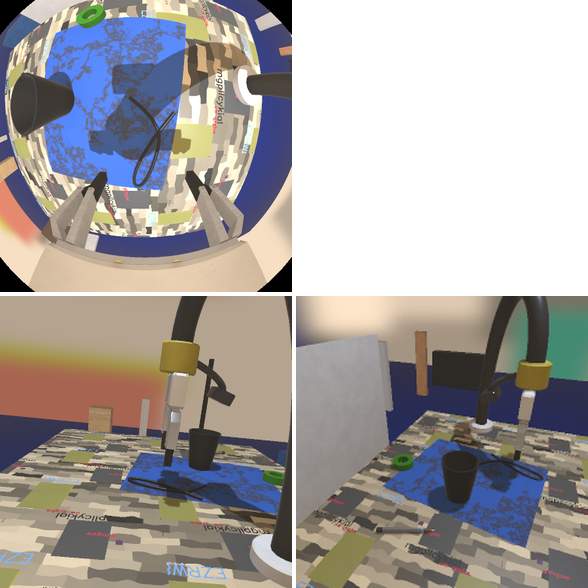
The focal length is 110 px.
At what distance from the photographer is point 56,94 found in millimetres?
114

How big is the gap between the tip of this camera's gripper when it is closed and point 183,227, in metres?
0.320

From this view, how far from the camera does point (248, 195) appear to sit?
138.9 centimetres

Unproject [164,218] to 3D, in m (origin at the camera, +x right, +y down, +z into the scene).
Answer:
(0.054, 0.213, 0.285)

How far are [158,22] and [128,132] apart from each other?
22.5 centimetres

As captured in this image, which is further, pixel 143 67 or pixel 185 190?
pixel 185 190

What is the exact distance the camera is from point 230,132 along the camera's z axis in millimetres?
196

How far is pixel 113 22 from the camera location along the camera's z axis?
118 mm

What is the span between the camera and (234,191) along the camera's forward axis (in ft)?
0.849

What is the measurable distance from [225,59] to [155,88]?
0.166m

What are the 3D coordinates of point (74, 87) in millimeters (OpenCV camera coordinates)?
(-133, -110, 165)

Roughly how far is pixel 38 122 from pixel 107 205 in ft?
0.831

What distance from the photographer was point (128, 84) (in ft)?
0.551

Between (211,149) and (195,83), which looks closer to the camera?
(195,83)

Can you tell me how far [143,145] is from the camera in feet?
0.672

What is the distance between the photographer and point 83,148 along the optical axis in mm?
207

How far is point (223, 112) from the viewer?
0.182 m

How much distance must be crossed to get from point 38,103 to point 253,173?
2199 millimetres

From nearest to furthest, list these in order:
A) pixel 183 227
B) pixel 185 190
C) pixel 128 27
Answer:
pixel 128 27, pixel 185 190, pixel 183 227

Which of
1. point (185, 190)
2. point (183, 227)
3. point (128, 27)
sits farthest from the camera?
point (183, 227)

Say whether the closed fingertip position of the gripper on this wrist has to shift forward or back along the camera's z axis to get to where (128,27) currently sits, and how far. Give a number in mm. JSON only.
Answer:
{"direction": "back", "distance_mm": 20}

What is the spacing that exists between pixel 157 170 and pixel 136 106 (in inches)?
5.09

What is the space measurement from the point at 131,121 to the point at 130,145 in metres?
0.044

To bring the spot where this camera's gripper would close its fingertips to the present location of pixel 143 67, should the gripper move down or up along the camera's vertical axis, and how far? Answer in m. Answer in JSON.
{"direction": "up", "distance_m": 0.170}

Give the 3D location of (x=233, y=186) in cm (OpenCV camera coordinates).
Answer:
(25.6, 12.0, 25.1)

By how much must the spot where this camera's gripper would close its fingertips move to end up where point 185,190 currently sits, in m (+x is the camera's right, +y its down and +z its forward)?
(0.093, 0.065, 0.099)

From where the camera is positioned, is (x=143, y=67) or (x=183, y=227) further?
(x=183, y=227)
